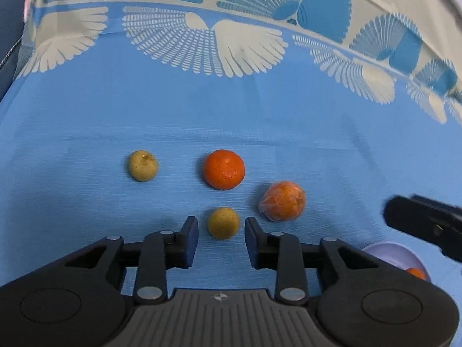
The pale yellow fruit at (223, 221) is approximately 27 mm in width.
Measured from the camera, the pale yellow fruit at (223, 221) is 192 mm away.
